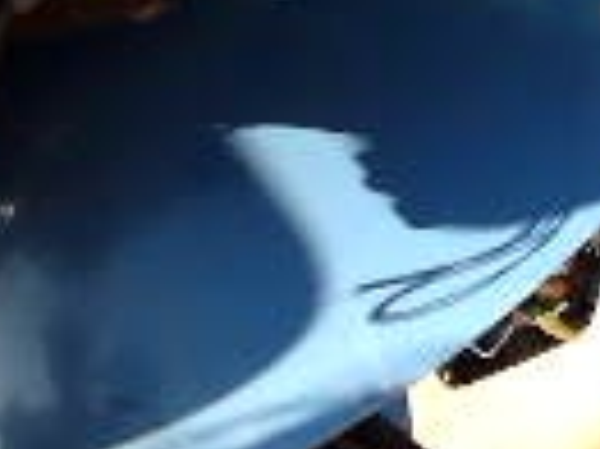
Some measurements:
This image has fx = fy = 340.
dist the surface at (547,38) to the tan sunlit strip near (593,391) (meters): 2.42
the tan sunlit strip near (593,391) range from camera (meters): 1.44
deeper object, the surface at (561,387) vs the surface at (460,6): surface at (561,387)
camera range to the surface at (354,213) (meters): 0.12
the surface at (547,20) distance from viewpoint (meters): 0.09
